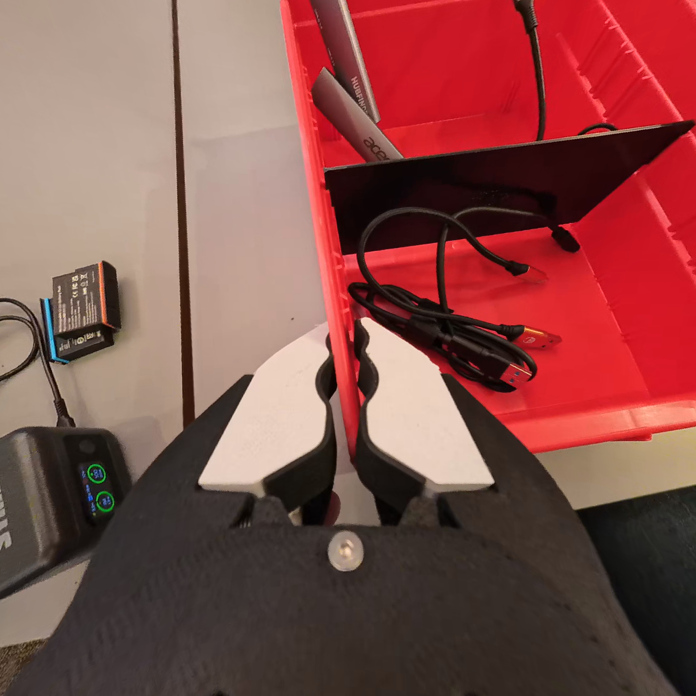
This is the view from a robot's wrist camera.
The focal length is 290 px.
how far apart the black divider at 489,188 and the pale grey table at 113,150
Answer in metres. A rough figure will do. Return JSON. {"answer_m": 0.35}
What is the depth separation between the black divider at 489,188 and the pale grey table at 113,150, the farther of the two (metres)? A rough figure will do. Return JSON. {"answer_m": 0.11}
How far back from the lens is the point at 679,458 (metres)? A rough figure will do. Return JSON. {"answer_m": 0.18}
